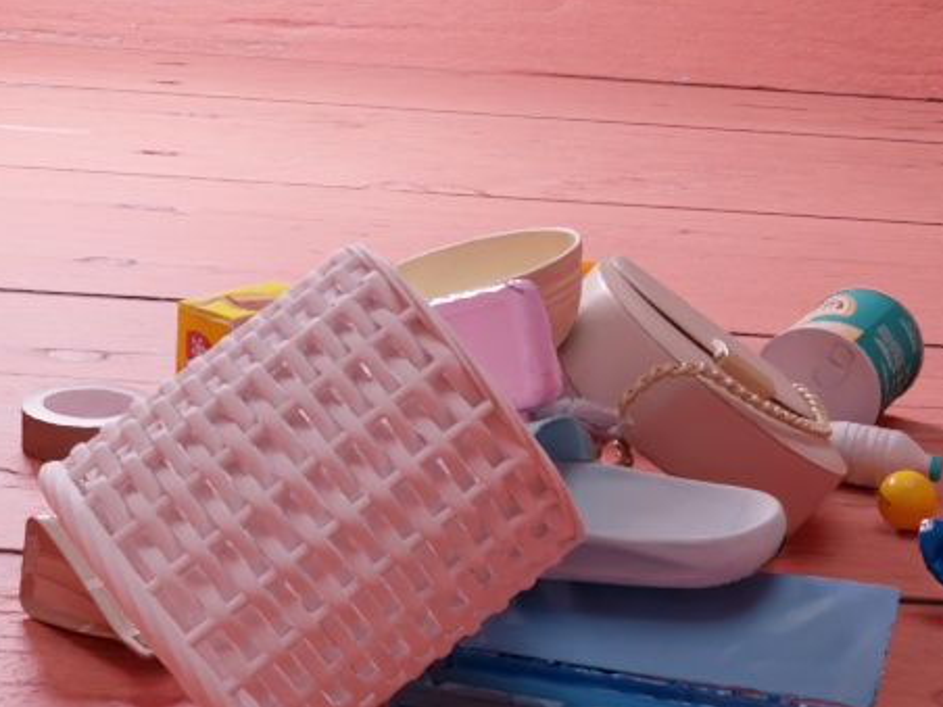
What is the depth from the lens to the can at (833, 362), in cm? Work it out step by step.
Edges: (810, 310), (901, 395)
Real size across the line of sight ~ 9.6 cm
Size in pixels = sqrt((901 - 810)**2 + (395 - 310)**2) = 125 px
Focal length ~ 1910 px
Depth = focal length * real size / size in pixels = 1910 * 9.6 / 125 = 146.7 cm
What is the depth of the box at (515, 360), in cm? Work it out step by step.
Edges: (453, 292), (594, 461)
Real size across the line of sight ~ 13.2 cm
Size in pixels = sqrt((594 - 453)**2 + (461 - 292)**2) = 220 px
Depth = focal length * real size / size in pixels = 1910 * 13.2 / 220 = 114.6 cm
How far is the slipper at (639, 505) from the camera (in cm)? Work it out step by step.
Edges: (525, 427), (784, 535)
Real size across the line of sight ~ 15.4 cm
Size in pixels = sqrt((784 - 525)**2 + (535 - 427)**2) = 281 px
Depth = focal length * real size / size in pixels = 1910 * 15.4 / 281 = 104.7 cm
